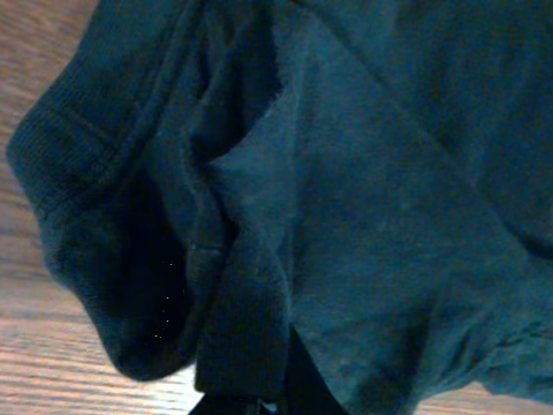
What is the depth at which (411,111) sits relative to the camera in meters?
0.122

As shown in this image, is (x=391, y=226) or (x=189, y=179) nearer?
(x=189, y=179)

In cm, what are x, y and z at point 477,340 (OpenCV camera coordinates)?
(7.6, 5.0, 14.1)

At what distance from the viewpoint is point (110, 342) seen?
9.4cm

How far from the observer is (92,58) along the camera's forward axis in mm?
88

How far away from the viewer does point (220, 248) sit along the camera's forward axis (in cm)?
9.2

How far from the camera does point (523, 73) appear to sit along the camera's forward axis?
138 millimetres

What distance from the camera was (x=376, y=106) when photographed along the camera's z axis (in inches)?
4.46

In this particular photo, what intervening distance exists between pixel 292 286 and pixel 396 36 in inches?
3.27

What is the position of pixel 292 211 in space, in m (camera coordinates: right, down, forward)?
(0.004, 0.001, 0.107)

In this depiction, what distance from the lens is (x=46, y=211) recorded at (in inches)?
3.48

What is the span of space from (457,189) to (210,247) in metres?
0.087

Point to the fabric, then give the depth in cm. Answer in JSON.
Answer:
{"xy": [398, 173], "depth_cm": 11.8}

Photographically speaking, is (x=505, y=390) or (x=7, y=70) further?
(x=505, y=390)

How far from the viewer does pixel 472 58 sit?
12.8 cm

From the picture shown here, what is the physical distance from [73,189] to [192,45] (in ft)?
0.151

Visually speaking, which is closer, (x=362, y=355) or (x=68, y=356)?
(x=68, y=356)
